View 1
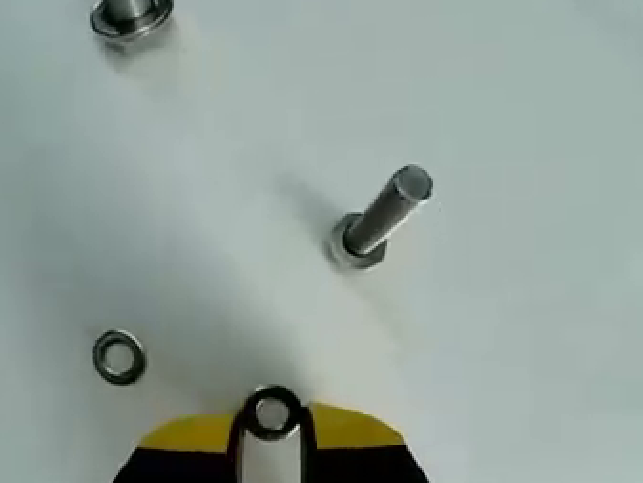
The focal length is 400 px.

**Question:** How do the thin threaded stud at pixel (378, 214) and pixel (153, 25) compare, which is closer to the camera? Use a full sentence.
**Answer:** For the thin threaded stud at pixel (378, 214) versus pixel (153, 25), closer to the camera is the thin threaded stud at pixel (378, 214).

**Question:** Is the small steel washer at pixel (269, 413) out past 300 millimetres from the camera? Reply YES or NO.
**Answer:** NO

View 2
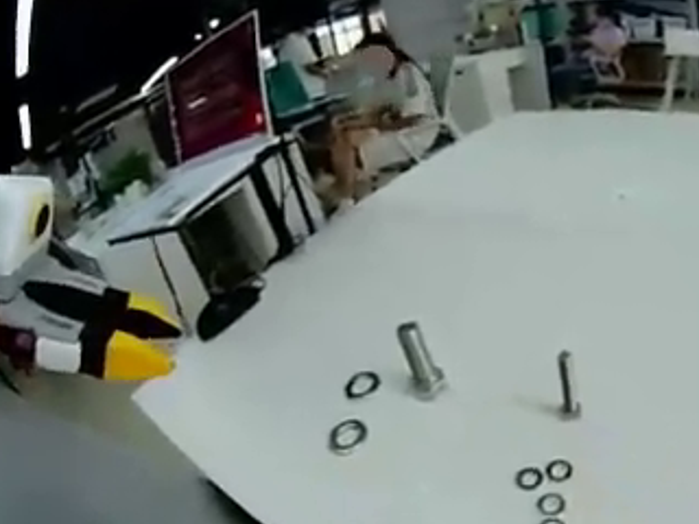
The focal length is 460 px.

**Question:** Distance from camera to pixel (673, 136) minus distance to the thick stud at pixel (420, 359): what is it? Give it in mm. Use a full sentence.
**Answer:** Depth-wise, pixel (673, 136) exceeds the thick stud at pixel (420, 359) by 383 millimetres.

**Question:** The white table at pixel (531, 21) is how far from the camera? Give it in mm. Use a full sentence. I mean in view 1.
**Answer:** Relative to the camera, the white table at pixel (531, 21) sits at a depth of 203 millimetres.

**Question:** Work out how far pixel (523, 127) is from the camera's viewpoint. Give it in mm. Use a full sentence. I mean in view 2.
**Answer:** Pixel (523, 127) has a depth from the camera of 1064 millimetres.

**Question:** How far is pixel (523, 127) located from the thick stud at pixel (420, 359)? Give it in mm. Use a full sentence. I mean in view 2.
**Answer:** The distance of pixel (523, 127) from the thick stud at pixel (420, 359) is about 891 millimetres.

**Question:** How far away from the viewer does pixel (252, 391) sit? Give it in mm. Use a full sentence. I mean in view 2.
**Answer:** Relative to the camera, pixel (252, 391) sits at a depth of 490 millimetres.

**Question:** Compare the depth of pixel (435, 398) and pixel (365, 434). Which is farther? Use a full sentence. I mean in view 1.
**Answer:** Of pixel (435, 398) and pixel (365, 434), the more remote from the camera is pixel (435, 398).

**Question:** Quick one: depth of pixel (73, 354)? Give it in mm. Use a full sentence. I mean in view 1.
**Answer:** From the lens, pixel (73, 354) is about 121 millimetres away.

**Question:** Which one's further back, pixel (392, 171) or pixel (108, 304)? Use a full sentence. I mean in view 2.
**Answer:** Out of pixel (392, 171) and pixel (108, 304), the one further from the camera is pixel (392, 171).

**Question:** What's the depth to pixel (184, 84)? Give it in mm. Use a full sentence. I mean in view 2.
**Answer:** Pixel (184, 84) has a depth from the camera of 961 millimetres.

